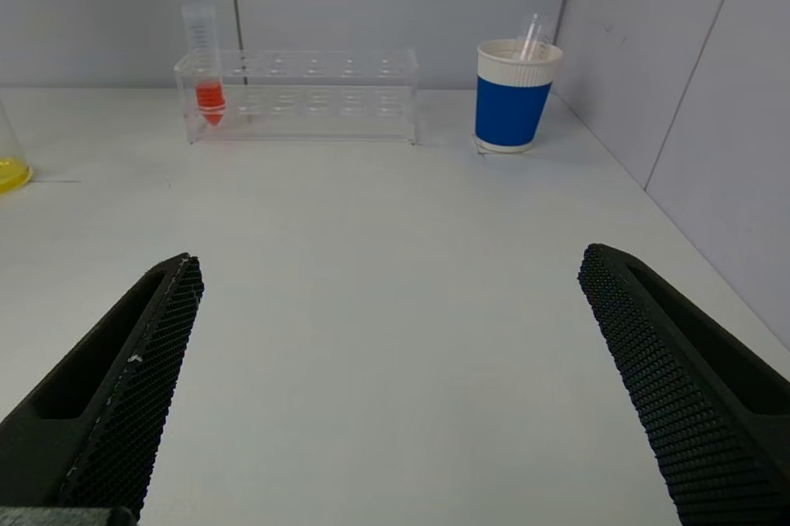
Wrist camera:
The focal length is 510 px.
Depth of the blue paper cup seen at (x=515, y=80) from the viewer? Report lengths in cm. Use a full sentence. From the viewpoint of this photo, the blue paper cup seen at (x=515, y=80) is 45.1 cm away.
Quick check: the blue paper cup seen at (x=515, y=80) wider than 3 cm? yes
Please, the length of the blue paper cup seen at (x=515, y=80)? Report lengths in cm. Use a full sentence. The object referred to as the blue paper cup seen at (x=515, y=80) is roughly 10.9 cm long.
